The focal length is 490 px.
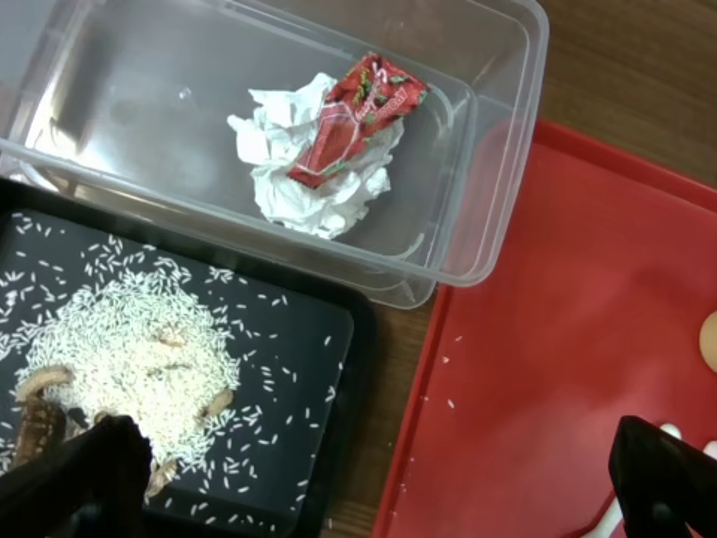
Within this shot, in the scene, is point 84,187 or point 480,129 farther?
point 480,129

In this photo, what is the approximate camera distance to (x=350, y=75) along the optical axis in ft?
1.143

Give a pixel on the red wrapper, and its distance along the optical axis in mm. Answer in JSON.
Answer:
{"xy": [357, 111], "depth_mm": 339}

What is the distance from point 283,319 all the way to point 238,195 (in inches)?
3.68

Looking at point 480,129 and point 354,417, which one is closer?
point 354,417

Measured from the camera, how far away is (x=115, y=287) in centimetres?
33.1

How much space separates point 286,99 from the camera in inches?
13.38

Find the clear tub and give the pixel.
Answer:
(82, 62)

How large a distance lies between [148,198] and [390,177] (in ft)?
0.582

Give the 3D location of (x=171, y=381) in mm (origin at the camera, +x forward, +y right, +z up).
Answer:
(326, -124, -75)

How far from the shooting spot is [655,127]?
41.7 centimetres

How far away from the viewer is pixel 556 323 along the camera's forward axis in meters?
0.376

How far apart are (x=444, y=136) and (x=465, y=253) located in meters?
0.121

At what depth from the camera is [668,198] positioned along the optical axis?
40.5 cm

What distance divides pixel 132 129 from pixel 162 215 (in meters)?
0.066

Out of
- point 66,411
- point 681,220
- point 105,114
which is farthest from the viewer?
point 681,220

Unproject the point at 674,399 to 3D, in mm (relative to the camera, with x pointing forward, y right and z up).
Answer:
(382, 259, -107)

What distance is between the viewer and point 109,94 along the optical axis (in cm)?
34.8

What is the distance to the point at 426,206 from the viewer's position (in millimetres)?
370
